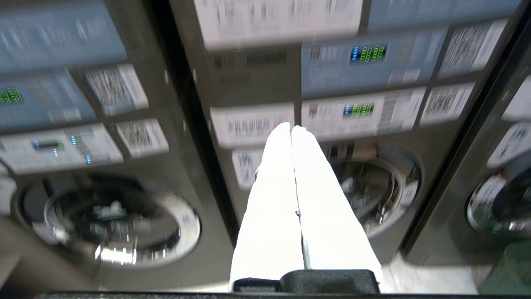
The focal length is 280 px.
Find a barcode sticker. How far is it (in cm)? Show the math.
Pixel: (141, 133)
Opposite edges: (123, 141), (163, 133)
Size in the image = √((163 − 123)² + (141 − 133)²) = 41 px
Real size ≈ 9.7 cm
Depth = focal length × real size / size in the image = 280 × 9.7 / 41 = 66.2 cm
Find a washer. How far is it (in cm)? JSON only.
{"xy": [108, 193], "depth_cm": 79.8}
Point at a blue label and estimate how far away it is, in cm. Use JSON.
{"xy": [400, 13], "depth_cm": 48.3}
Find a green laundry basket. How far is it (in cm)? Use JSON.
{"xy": [507, 281], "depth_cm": 100.3}
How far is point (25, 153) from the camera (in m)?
0.65
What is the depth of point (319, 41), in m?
0.51
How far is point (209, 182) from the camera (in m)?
0.82
